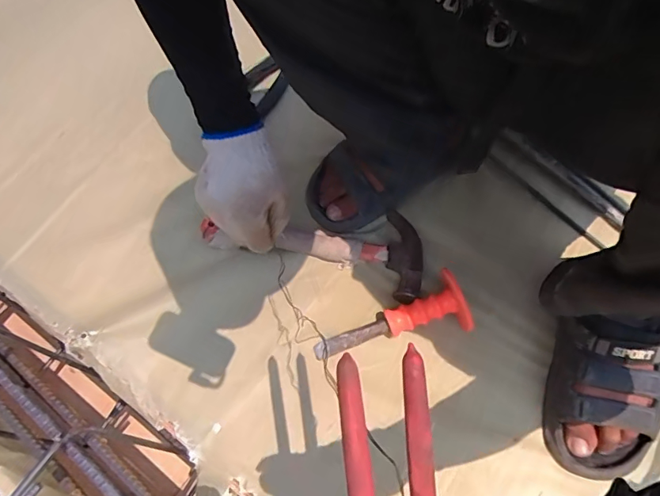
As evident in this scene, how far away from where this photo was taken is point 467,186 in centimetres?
66.2

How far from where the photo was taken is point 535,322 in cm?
59.3

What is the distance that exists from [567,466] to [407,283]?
10.33 inches

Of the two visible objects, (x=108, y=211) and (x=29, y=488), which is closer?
(x=29, y=488)

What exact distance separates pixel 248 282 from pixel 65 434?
0.299 metres

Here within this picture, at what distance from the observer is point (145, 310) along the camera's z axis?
0.582m

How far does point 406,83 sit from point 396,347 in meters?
0.308

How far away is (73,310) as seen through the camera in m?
0.581

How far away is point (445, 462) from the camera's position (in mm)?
522

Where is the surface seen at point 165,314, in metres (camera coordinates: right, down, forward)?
(-0.203, 0.081, 0.579)

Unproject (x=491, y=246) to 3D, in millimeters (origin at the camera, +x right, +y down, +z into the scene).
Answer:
(217, -3, 632)

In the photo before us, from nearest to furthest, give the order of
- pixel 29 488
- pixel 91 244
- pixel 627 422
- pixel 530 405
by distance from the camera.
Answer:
pixel 29 488 → pixel 627 422 → pixel 530 405 → pixel 91 244

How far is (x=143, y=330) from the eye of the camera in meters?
0.572

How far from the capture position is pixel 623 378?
49.2 centimetres

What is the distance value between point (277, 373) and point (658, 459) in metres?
0.437

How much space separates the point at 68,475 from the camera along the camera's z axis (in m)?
0.473

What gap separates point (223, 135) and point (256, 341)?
0.818 feet

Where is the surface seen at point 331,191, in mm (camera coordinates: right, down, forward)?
(3, -77, 636)

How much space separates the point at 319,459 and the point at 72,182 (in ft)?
1.669

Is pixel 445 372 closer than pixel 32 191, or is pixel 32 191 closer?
pixel 445 372

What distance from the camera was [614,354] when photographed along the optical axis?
498mm

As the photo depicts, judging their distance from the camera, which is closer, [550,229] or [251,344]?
[251,344]

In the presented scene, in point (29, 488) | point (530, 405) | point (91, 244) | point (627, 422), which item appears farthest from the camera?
point (91, 244)
